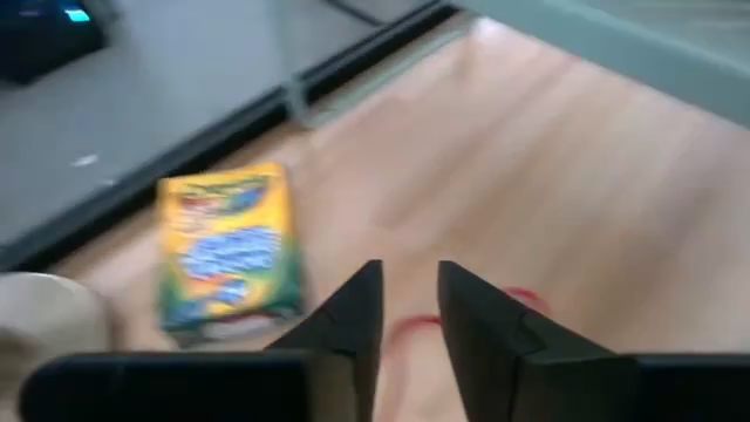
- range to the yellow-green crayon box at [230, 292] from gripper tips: 120 mm
